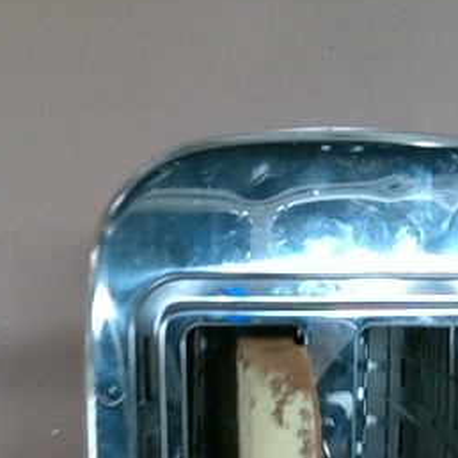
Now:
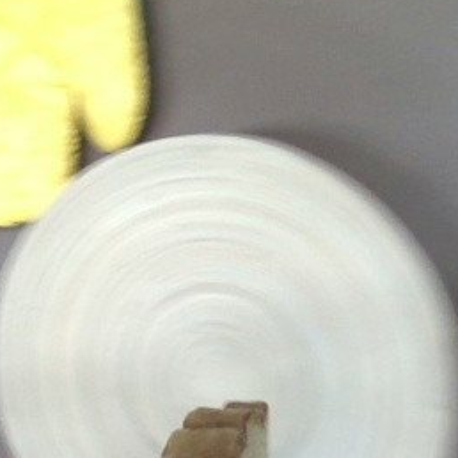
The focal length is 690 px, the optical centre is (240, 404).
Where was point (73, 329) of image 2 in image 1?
out of view
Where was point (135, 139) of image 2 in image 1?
out of view
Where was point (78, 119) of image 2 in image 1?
out of view
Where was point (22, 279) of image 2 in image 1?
out of view
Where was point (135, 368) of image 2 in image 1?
out of view
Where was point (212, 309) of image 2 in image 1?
out of view
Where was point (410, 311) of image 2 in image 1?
out of view
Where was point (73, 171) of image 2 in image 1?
out of view
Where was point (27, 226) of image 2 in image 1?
out of view
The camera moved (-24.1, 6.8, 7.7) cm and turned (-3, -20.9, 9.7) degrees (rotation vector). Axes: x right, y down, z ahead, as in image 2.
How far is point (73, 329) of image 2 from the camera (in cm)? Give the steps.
In image 1: out of view, so can't triangulate
Depth by eye ≈ 45.6 cm
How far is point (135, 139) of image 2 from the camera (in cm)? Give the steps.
In image 1: out of view, so can't triangulate
Depth by eye ≈ 43.5 cm
